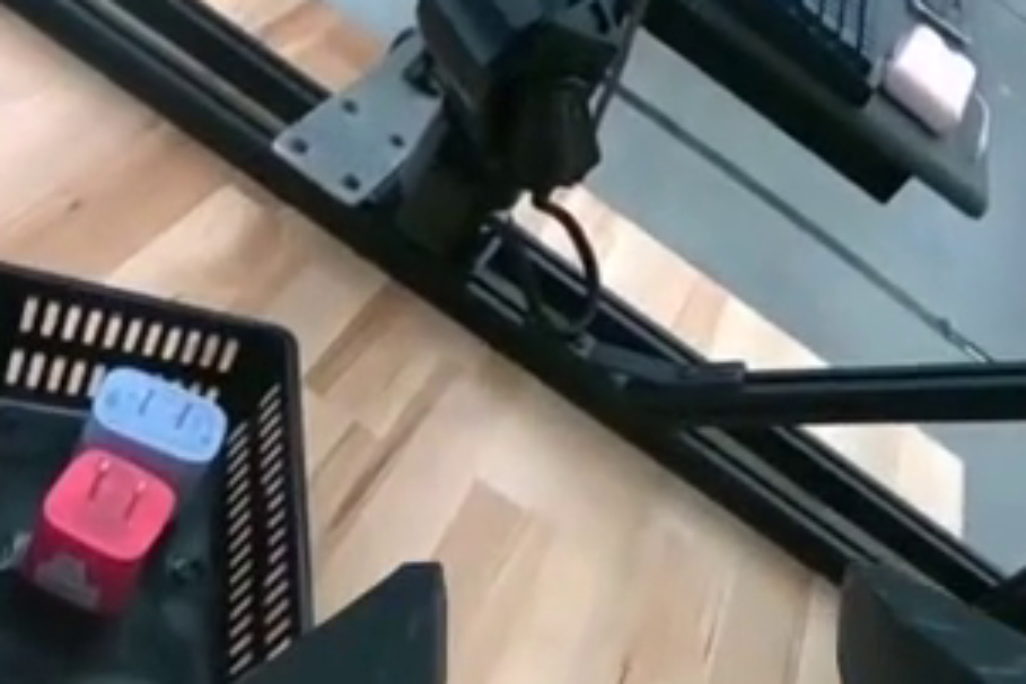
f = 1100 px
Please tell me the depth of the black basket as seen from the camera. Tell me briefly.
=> 33.7 centimeters or so.
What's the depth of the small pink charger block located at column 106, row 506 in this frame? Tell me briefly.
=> Approximately 34.2 centimeters.
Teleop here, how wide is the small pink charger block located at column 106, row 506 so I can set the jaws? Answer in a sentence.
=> I'd put it at 3.3 centimeters.
